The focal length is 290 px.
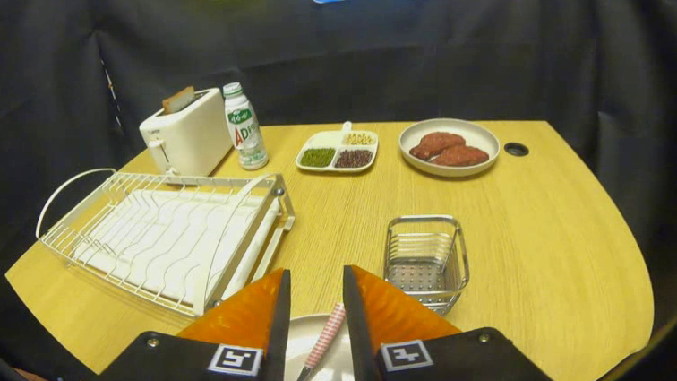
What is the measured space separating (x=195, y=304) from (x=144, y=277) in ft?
0.666

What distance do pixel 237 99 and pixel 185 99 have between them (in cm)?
16.3

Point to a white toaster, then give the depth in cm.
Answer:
(183, 134), 48.8 cm

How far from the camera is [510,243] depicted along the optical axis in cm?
34.9

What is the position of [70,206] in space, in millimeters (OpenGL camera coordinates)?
(-909, -105, -690)

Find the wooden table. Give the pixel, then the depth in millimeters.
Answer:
(543, 245), 330 millimeters

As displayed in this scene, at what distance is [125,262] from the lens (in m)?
0.383

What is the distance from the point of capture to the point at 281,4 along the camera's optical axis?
0.639 meters

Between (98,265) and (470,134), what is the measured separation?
2.601ft

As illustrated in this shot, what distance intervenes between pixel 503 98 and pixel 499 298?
73.5 centimetres

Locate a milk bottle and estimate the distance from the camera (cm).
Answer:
(244, 125), 52.4 cm

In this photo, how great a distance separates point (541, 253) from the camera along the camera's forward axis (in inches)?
12.61

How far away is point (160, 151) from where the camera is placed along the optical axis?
1.608 ft

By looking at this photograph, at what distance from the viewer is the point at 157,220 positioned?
0.469 meters

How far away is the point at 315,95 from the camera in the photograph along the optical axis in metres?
0.827

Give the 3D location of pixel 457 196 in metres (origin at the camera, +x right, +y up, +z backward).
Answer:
(0.192, -0.016, -0.450)

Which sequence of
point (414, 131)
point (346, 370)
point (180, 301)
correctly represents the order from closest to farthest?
1. point (346, 370)
2. point (180, 301)
3. point (414, 131)

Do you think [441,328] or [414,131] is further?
[414,131]

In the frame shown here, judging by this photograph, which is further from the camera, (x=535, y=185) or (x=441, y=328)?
(x=535, y=185)

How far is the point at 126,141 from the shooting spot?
2.972ft

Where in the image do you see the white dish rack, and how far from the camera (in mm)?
(171,235), 438 mm

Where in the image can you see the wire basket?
(425, 262)
